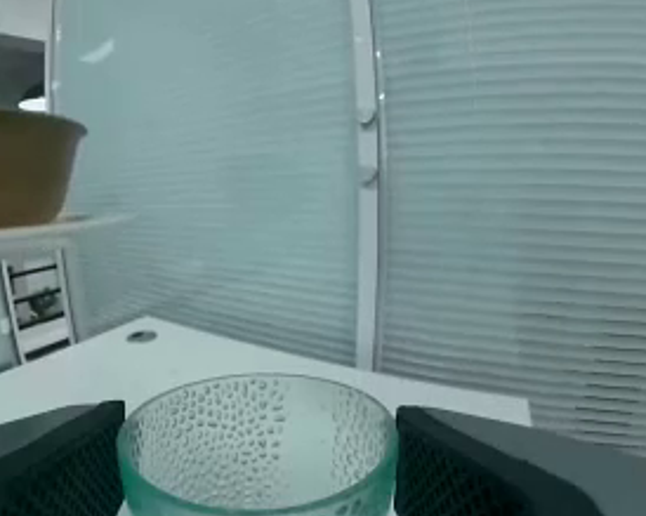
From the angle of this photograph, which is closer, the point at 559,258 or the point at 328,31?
the point at 559,258

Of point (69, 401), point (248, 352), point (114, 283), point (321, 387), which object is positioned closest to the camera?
point (321, 387)

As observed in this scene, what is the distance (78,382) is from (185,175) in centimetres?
51.1

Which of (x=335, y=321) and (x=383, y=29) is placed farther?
(x=335, y=321)

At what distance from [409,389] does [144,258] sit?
0.744 metres

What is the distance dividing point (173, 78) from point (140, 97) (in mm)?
130

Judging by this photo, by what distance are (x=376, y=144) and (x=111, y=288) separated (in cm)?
90.5

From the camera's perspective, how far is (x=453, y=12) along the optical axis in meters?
0.500

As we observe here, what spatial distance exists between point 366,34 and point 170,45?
496 millimetres

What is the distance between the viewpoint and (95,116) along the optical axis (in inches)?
34.50

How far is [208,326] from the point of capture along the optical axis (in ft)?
2.780

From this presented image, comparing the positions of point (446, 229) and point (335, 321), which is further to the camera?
point (335, 321)

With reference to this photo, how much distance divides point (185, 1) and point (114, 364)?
32.78 inches

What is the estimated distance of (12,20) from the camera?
1306 mm

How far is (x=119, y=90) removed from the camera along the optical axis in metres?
0.817

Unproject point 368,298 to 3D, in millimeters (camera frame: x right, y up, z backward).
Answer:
(82, -71, -637)

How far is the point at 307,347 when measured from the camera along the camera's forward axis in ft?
2.422

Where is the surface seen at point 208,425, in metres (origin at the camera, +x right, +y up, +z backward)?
(-0.034, -0.052, -0.101)

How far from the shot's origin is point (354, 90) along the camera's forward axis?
0.593 meters

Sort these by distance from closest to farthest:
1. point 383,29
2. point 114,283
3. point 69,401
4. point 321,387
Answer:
point 321,387 < point 69,401 < point 383,29 < point 114,283

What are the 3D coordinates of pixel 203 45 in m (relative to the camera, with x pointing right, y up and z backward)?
(-0.257, 0.482, -0.687)

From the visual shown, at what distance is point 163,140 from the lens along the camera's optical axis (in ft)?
2.577

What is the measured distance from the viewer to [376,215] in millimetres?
604
